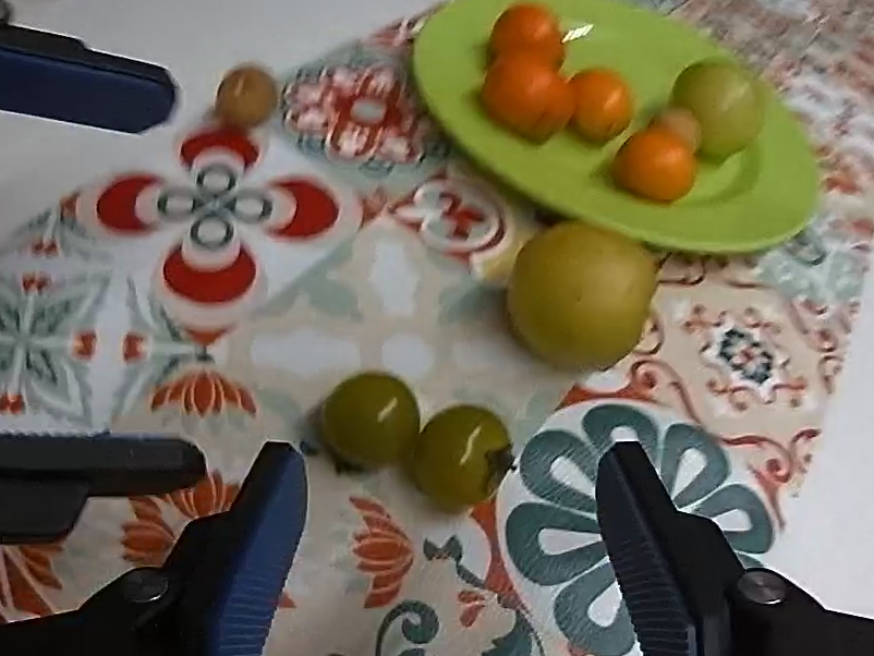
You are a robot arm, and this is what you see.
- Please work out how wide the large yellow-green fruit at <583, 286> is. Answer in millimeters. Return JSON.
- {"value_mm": 45}
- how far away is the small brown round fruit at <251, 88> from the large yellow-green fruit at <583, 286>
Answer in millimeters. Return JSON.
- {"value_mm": 165}
